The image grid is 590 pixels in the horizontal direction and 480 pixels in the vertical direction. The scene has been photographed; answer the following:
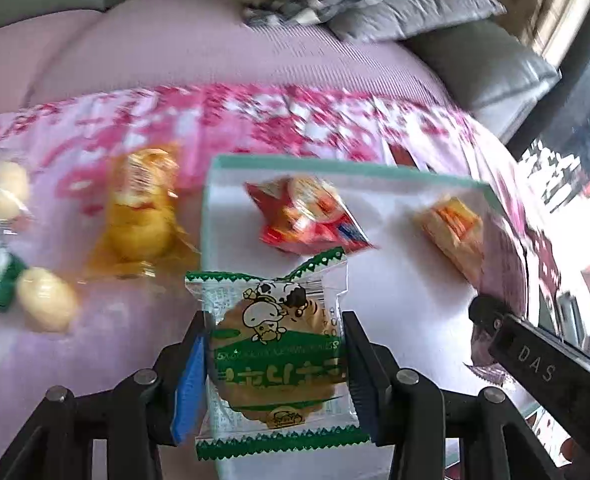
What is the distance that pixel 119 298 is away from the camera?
0.170 m

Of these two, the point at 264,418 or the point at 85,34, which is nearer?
the point at 264,418

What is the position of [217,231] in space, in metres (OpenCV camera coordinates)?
(-0.054, -0.006, 0.212)

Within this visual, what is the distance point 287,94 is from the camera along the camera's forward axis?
1.121 ft

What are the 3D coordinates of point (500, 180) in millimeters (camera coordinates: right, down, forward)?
(288, -82, 353)

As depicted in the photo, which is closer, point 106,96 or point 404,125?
point 106,96

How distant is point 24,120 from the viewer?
231 mm

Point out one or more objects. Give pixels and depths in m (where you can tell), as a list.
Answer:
- red packet (304,217): 0.174 m
- yellow packet (139,212): 0.161 m
- orange-yellow packet (449,227): 0.229 m
- clear green-trimmed cookie packet (274,347)

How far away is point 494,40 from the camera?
437 millimetres

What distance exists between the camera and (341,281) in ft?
0.376

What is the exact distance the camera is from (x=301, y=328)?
0.103 m

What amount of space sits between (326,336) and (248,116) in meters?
0.259

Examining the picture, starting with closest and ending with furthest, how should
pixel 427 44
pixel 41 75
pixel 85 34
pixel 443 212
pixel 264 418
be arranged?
pixel 264 418 < pixel 443 212 < pixel 41 75 < pixel 85 34 < pixel 427 44

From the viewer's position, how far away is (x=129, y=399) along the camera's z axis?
0.063m

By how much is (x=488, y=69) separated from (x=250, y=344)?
641 mm

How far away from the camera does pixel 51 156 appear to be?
214mm

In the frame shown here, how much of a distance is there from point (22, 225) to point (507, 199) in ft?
1.733

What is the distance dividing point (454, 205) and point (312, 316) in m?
0.196
